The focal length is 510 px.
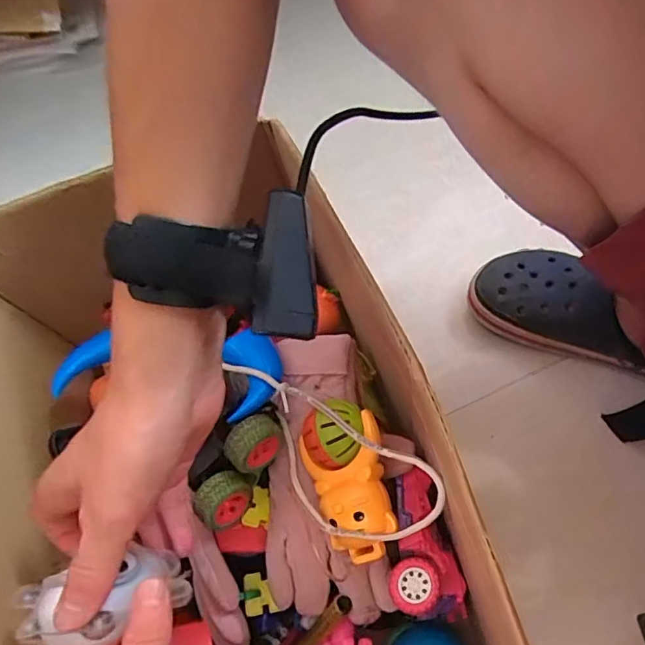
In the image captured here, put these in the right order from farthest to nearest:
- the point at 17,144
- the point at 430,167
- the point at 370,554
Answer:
the point at 17,144 → the point at 430,167 → the point at 370,554

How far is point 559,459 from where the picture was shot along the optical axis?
46.7 centimetres

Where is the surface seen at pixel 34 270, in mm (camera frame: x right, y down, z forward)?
(-223, -38, 440)

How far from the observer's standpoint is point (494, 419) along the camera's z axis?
49.0cm

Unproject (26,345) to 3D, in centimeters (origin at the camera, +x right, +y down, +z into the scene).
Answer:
(-24.3, 2.2, 46.2)

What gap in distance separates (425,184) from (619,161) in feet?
1.329

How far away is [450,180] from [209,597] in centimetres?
52.3

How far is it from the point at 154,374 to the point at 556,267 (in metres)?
0.425

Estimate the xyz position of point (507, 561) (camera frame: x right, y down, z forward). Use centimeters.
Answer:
(17.6, 22.7, 44.3)

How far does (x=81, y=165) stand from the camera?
3.622 feet

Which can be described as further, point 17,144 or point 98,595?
point 17,144

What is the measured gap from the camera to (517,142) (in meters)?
0.251

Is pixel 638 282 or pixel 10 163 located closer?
pixel 638 282

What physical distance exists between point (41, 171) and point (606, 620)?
46.05 inches

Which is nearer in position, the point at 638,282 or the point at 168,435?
the point at 168,435

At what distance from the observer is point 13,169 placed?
1063 mm

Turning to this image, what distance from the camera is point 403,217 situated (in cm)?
63.4

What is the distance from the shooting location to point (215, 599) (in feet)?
1.133

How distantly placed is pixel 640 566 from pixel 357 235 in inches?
18.13

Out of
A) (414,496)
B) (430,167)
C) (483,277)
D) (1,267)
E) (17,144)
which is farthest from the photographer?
(17,144)

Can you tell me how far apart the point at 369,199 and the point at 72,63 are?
59.3 centimetres

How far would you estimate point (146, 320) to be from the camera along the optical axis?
0.232 m

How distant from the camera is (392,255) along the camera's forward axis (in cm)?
60.8
